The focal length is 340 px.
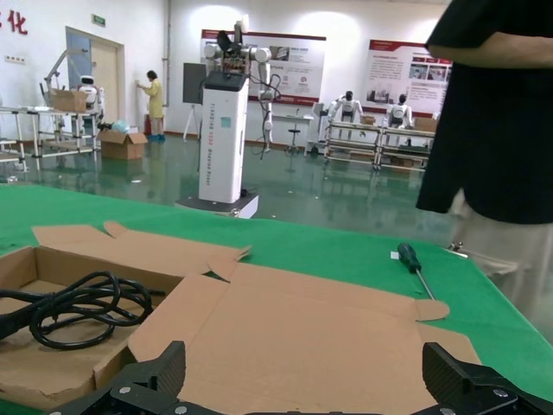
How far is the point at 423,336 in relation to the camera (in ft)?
1.27

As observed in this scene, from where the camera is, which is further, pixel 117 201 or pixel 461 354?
pixel 117 201

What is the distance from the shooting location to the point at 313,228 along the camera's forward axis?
0.81m

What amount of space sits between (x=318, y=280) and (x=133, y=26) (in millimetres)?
7003

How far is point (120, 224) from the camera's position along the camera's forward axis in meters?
0.72

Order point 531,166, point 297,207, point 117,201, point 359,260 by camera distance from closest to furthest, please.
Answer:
point 359,260
point 531,166
point 117,201
point 297,207

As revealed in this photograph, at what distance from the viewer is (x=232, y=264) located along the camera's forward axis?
1.528 feet

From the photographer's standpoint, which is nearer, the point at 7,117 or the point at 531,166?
the point at 531,166

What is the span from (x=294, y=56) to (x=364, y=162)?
2.36m

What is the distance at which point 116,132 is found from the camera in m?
4.89

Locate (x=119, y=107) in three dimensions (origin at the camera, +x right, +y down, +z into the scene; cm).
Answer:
(-287.0, -184.3, 608.2)

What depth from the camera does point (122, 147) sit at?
493.6 centimetres

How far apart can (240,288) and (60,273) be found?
267mm

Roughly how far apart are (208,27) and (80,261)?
22.695 ft

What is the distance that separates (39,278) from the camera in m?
0.48

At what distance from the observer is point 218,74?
99.13 inches

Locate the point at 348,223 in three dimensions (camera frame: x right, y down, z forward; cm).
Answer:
(66.8, 13.3, 322.9)

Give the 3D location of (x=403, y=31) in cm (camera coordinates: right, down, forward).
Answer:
(223.0, -318.3, 600.0)

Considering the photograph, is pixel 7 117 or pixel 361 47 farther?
pixel 361 47

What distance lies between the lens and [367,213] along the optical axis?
3.58m

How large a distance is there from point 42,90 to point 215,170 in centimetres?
390.0

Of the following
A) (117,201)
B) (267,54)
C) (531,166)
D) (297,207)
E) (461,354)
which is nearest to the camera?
(461,354)

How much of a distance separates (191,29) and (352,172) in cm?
410.9
